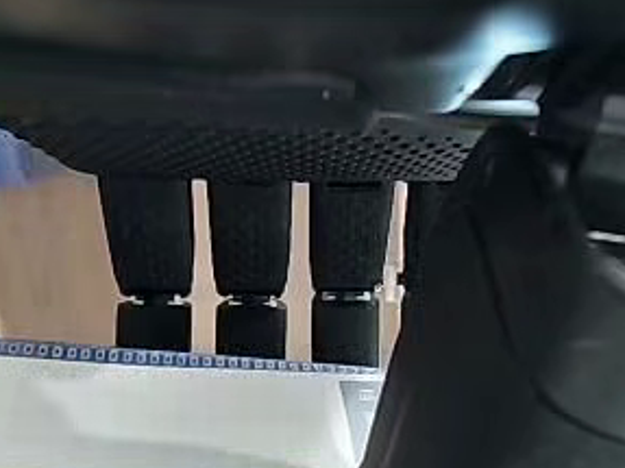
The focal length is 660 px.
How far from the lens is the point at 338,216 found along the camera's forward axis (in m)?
0.138

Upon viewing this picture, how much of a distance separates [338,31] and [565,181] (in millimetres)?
21

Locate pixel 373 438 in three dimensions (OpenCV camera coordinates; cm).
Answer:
(0.7, 2.3, 7.1)

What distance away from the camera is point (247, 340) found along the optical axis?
0.146 m

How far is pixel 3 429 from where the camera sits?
98 mm

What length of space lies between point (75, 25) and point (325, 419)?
0.242 ft

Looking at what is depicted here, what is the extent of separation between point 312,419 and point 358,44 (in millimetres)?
70

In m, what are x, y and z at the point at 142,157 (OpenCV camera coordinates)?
(-0.028, -0.012, 0.109)

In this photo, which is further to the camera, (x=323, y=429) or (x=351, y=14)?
(x=323, y=429)

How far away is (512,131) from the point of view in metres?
0.059

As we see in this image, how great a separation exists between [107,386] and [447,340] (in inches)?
2.71

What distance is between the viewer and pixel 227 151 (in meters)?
0.111

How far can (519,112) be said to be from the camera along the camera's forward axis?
68 mm

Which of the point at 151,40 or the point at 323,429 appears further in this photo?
the point at 323,429

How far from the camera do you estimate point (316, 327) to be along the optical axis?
0.151 metres

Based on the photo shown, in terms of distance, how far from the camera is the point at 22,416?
0.100 meters

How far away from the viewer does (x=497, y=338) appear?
5.4 centimetres

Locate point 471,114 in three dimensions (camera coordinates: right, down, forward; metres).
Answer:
(0.018, -0.014, 0.077)

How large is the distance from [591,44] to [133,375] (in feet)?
0.285
